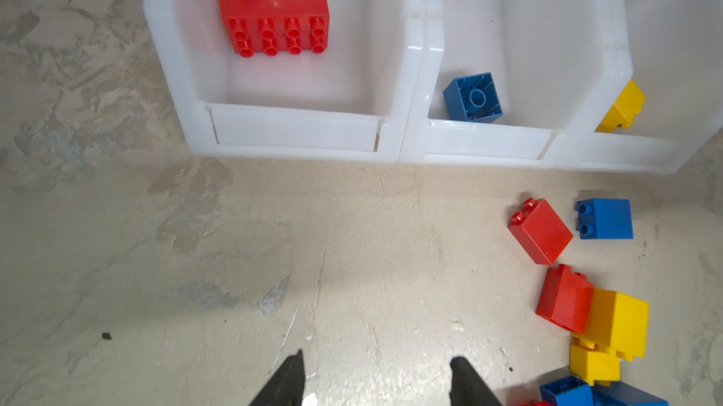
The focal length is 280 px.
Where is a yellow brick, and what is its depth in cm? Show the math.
Pixel: (618, 318)
Endpoints: (607, 353), (626, 295)
Size in the image = sqrt((626 - 607)**2 + (353 - 295)**2) = 61 px
True size ~ 4.3 cm
Distance from the camera = focal length * true size / size in the image = 280 * 4.3 / 61 = 19.7 cm
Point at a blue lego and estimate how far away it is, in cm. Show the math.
Pixel: (471, 96)
Endpoints: (446, 108), (496, 94)
Size in the image = sqrt((496 - 446)**2 + (108 - 94)**2) = 52 px
True size ~ 3.8 cm
Distance from the camera = focal length * true size / size in the image = 280 * 3.8 / 52 = 20.5 cm
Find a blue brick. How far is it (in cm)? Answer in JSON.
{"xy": [568, 394], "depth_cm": 20.7}
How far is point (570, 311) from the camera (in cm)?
21.6
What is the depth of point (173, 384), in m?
0.167
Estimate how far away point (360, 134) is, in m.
0.167
